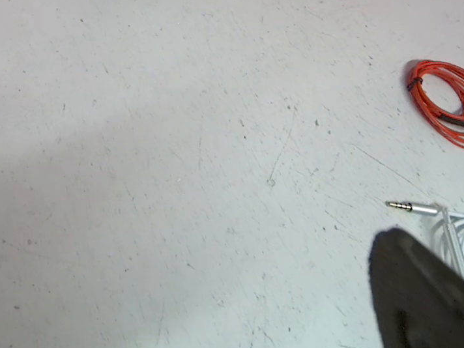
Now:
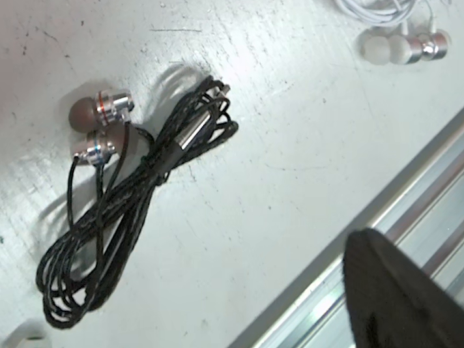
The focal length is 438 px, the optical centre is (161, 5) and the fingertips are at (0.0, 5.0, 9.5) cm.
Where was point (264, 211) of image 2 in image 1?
out of view
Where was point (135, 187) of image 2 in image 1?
out of view
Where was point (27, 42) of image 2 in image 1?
[253, 339]
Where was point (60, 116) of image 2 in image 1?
out of view
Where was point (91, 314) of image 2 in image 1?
out of view
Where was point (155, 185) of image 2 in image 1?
out of view
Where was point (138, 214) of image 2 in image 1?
out of view
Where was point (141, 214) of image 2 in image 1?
out of view
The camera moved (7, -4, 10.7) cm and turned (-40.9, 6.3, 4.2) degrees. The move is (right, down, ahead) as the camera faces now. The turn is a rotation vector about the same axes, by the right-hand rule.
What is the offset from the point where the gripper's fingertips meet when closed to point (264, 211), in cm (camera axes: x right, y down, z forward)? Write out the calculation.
In image 1: out of view, so can't triangulate
Estimated depth ≈ 18.8 cm
Right of the camera ≈ 4.4 cm
Down from the camera ≈ 8.3 cm
Offset = (right, down, depth) − fingertips = (4.4, 8.3, 18.8) − (0.0, 5.0, 9.5) = (4.4, 3.3, 9.3) cm
Between the fingers? no
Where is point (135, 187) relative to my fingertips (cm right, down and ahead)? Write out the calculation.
In image 1: out of view, so can't triangulate
Estimated depth ≈ 15.9 cm
Right of the camera ≈ -0.9 cm
Down from the camera ≈ 6.2 cm
Offset = (right, down, depth) − fingertips = (-0.9, 6.2, 15.9) − (0.0, 5.0, 9.5) = (-0.9, 1.2, 6.4) cm
Between the fingers? no
